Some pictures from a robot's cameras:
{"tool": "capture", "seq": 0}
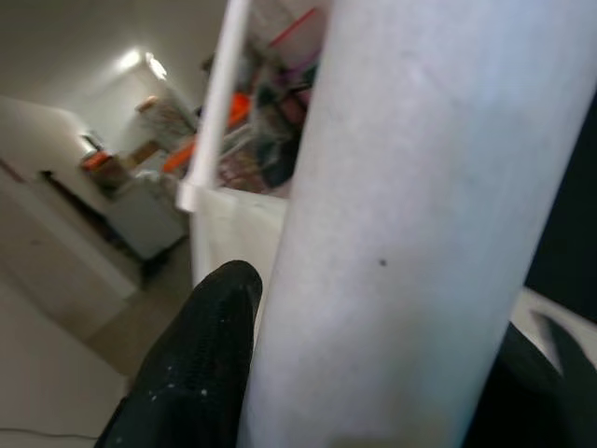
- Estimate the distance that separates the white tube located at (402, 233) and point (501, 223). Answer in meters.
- 0.014 m
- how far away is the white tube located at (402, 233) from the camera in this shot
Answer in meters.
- 0.054 m
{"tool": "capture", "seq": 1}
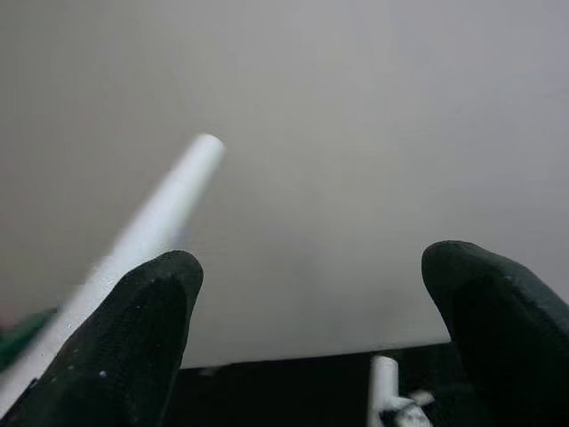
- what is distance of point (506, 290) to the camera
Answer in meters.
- 0.070 m
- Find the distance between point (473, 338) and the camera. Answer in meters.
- 0.078 m
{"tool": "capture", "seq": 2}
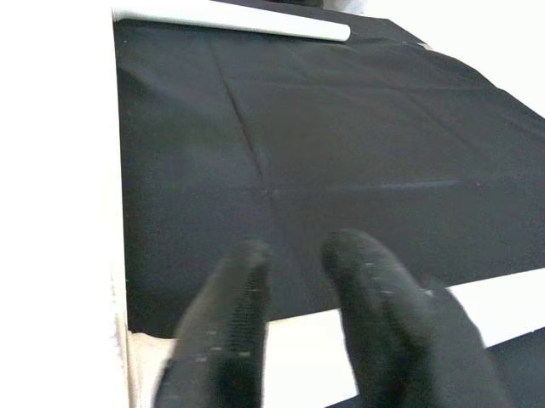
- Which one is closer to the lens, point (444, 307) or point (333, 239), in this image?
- point (444, 307)
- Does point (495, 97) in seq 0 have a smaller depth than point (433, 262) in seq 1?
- yes
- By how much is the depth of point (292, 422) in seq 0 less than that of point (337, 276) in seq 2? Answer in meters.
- 0.023 m
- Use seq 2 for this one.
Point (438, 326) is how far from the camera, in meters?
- 0.060 m
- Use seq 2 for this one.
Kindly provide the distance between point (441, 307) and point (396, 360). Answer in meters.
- 0.013 m
